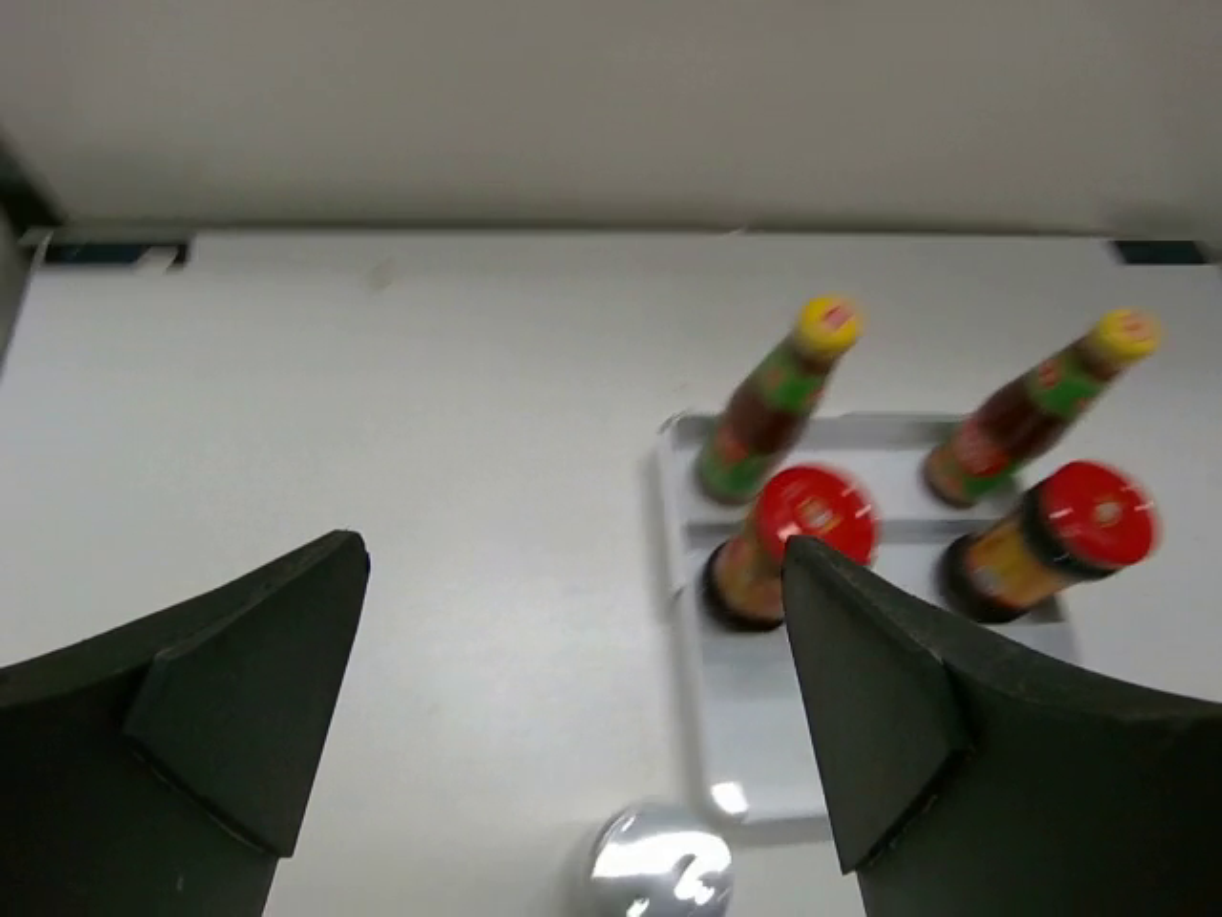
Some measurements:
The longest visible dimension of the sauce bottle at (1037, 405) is 186 millimetres.
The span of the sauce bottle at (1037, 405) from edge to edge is 43 millimetres.
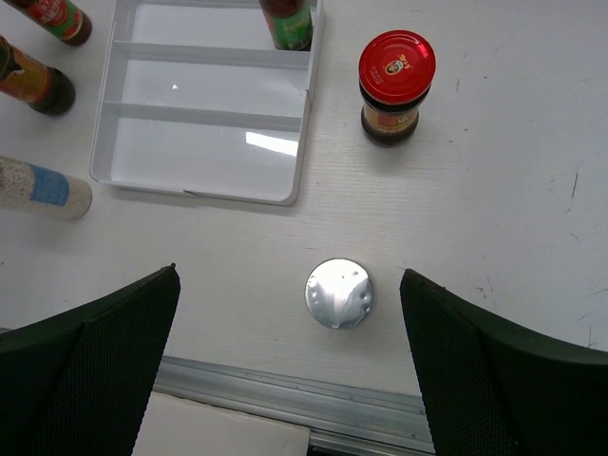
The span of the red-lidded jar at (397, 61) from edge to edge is 59 millimetres.
